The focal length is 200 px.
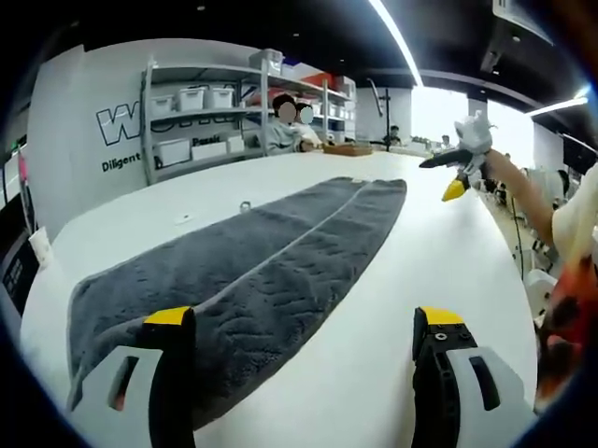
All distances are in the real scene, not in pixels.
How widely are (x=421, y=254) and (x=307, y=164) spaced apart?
0.723 metres

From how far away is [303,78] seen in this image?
11.417 feet

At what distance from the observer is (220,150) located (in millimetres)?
2239

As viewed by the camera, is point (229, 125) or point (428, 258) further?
point (229, 125)

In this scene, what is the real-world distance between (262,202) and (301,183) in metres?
0.172

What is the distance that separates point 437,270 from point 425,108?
600.9 centimetres

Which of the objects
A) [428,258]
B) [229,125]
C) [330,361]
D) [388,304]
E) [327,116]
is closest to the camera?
[330,361]

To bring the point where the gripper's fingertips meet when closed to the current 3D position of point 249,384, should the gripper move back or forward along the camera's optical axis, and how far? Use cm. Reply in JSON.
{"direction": "back", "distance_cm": 2.8}

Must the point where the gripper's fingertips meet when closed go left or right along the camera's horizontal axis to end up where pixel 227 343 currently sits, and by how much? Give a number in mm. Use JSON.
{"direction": "left", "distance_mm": 51}

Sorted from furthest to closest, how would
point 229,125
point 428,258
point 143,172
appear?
point 229,125, point 143,172, point 428,258

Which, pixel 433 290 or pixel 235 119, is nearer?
pixel 433 290

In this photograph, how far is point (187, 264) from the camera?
20.8 cm

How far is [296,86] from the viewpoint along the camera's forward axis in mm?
2812

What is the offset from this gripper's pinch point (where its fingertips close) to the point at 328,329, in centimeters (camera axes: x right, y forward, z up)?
(2.4, 2.1, -3.7)

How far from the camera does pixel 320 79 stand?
381.3 cm

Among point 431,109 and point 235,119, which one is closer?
point 235,119

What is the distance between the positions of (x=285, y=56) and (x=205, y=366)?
14.482 ft

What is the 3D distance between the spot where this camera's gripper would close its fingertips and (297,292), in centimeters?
4.6

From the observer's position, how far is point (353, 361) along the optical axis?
0.116m

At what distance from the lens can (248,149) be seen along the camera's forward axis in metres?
2.540

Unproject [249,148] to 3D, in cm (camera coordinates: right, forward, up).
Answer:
(-77.5, 266.2, 108.1)

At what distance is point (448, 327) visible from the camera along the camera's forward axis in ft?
0.211

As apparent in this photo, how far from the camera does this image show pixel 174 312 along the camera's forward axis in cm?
8.8

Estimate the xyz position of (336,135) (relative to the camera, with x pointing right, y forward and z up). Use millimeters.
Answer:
(756, 4019, 1927)

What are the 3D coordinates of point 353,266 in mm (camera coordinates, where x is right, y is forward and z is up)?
(56, 209, -47)

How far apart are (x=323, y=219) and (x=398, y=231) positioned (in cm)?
12.6

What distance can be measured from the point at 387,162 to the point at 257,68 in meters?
2.474
